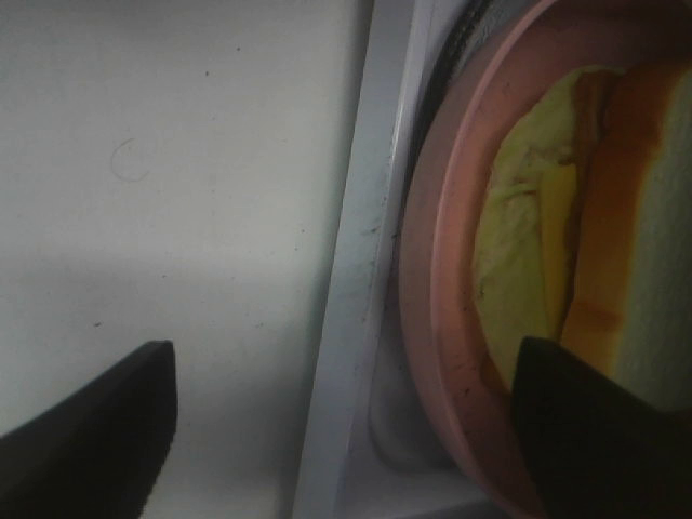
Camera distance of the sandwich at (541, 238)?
Looks like 19.8 centimetres.
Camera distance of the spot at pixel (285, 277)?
Looks like 23.1 centimetres.
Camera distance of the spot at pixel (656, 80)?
Looks like 19.3 centimetres.
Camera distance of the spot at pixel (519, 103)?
Looks like 19.9 centimetres.
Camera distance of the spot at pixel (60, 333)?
Looks like 18.7 centimetres.
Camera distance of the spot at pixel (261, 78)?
Looks like 21.5 centimetres.
